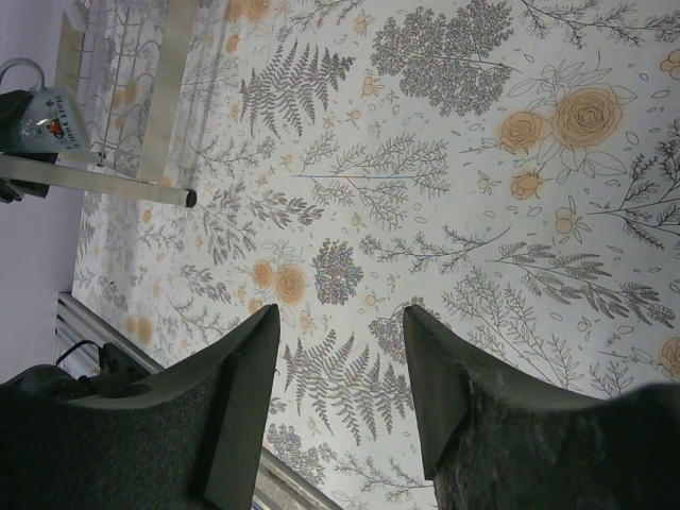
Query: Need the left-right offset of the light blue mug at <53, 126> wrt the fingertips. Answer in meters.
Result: left by 0.31 m
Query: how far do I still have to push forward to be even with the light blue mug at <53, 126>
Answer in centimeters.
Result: 30 cm
